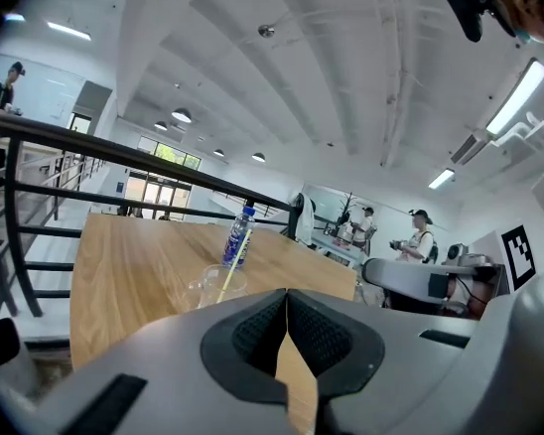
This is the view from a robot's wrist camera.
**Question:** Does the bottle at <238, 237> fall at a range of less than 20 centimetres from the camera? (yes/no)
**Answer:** no

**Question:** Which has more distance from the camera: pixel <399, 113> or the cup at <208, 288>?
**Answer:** pixel <399, 113>

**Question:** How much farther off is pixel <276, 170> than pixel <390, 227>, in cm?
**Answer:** 228 centimetres

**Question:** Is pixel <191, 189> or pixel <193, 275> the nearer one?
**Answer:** pixel <193, 275>

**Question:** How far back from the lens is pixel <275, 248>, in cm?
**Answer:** 85 centimetres

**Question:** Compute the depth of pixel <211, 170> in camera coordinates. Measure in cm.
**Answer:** 772 centimetres

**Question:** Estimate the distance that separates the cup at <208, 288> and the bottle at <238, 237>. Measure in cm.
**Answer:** 21 centimetres

